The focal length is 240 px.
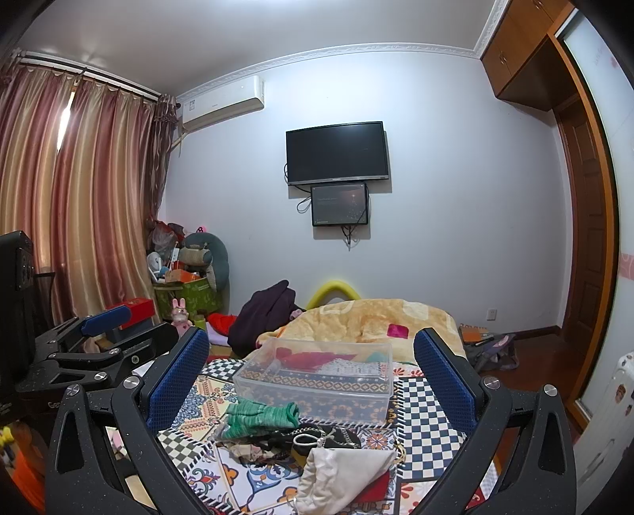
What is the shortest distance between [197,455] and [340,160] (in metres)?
1.728

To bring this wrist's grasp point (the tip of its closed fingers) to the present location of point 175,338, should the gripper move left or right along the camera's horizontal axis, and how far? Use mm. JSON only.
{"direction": "left", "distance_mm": 89}

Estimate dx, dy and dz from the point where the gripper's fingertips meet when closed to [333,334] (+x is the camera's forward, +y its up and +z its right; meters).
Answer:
(0.810, -0.248, 0.090)

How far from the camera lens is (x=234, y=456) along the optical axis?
26.3cm

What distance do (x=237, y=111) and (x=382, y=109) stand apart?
1225 mm

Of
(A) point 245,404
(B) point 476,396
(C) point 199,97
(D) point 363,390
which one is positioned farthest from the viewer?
(C) point 199,97

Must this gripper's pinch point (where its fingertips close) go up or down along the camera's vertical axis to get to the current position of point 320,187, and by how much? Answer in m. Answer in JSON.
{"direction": "up", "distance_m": 0.565}

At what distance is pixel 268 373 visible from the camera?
47.2 cm

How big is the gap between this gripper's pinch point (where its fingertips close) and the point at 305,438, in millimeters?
201

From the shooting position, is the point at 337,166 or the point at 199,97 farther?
the point at 199,97

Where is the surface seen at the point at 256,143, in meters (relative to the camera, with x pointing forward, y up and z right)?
(1.817, 0.980, -0.439)

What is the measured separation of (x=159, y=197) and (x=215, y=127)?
2.837 feet

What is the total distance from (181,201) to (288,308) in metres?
1.659

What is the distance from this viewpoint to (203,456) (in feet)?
0.831

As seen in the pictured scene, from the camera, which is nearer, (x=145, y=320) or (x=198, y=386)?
(x=198, y=386)

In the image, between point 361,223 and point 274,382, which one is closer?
point 274,382

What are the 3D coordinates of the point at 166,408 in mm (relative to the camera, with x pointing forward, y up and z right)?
(67, -54, -53)

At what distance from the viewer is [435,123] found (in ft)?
4.711

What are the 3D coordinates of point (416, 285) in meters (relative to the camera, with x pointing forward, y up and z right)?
(1.662, -0.164, 0.772)

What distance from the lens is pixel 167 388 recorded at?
0.071m

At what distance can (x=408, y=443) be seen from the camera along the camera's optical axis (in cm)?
26.5

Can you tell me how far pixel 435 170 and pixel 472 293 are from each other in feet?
3.111

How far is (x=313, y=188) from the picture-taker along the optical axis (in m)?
1.683

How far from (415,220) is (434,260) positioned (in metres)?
0.319

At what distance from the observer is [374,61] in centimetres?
145.6

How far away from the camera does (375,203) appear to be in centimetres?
165.8

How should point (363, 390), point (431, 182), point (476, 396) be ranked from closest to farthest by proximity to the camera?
point (476, 396), point (363, 390), point (431, 182)
